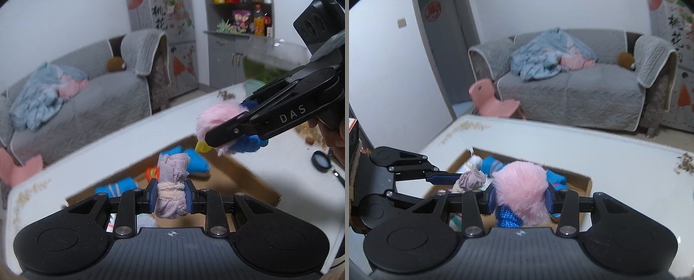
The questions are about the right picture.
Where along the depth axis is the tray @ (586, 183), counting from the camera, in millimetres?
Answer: I'd estimate 274 mm.
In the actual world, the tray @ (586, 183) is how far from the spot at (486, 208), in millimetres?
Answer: It's about 228 mm.
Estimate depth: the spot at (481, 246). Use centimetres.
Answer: Depth: 4.4 cm.
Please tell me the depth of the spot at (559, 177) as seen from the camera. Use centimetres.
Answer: Its depth is about 27.4 cm.
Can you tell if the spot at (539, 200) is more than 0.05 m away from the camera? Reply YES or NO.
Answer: YES
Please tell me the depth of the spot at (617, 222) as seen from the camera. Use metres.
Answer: The depth is 0.053 m.
